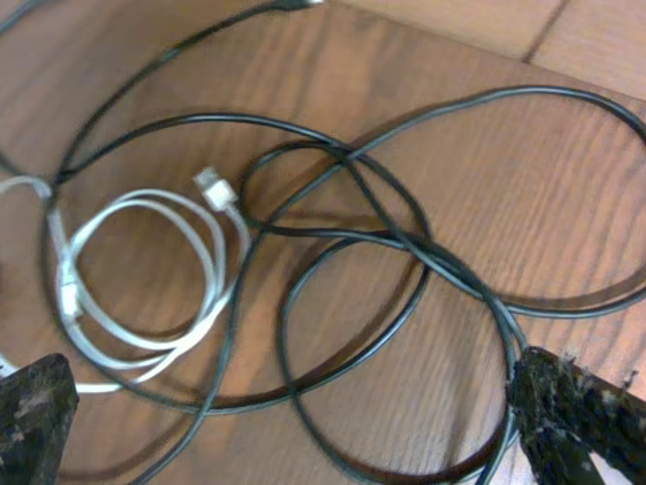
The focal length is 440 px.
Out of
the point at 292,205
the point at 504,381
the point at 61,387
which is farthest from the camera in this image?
the point at 292,205

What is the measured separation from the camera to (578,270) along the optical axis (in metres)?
0.236

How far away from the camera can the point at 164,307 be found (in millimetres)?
243

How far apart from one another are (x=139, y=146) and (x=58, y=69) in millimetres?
91

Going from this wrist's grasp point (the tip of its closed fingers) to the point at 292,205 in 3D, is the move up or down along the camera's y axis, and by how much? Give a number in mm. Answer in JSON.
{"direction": "up", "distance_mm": 56}

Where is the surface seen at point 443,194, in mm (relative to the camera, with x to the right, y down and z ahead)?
(66, -27, 249)

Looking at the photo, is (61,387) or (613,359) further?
(613,359)

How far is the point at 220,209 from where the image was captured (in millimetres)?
254

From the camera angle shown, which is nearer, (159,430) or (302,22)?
(159,430)

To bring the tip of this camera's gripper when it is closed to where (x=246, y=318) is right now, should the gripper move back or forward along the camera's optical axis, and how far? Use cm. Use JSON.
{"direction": "forward", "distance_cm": 14.5}

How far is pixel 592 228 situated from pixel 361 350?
0.137 meters

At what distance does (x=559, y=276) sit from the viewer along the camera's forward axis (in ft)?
0.772

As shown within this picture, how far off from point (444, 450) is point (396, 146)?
0.163 meters

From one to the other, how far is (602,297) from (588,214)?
0.142 feet

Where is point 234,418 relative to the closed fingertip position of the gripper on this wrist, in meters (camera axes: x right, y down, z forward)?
(-0.038, 0.058, 0.133)

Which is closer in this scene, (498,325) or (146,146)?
(498,325)

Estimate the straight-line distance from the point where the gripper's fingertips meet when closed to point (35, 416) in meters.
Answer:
0.048

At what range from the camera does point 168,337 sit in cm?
23.9

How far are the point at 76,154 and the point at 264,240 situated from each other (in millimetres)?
140

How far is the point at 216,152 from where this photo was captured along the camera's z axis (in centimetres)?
26.3

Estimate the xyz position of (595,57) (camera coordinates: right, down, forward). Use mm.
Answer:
(144, -99, 244)

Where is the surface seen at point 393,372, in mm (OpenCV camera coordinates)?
(36, 67, 229)

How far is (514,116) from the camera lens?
257 mm

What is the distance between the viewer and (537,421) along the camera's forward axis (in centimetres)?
8.7

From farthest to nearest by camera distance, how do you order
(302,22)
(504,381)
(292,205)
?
(302,22) > (292,205) > (504,381)

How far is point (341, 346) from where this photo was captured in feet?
0.765

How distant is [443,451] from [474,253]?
10.1cm
